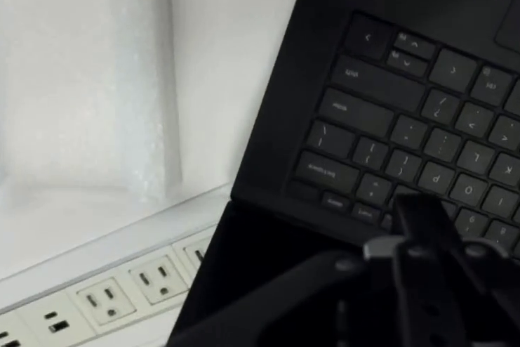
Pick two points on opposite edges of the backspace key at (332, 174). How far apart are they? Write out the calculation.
Physical size ≈ 3.2 cm
Opposite edges: (299, 163), (355, 183)
Apparent size = sqrt((355 - 299)^2 + (183 - 163)^2) = 59 px
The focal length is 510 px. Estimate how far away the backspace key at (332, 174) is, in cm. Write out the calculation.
Distance from the camera = focal length * physical size / apparent size = 510 * 3.2 / 59 = 27.7 cm
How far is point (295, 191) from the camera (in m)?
0.28
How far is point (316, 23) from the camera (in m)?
0.25
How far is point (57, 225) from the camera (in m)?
0.30
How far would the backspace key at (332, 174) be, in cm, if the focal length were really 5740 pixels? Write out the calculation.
Distance from the camera = focal length * physical size / apparent size = 5740 * 3.2 / 59 = 311.3 cm
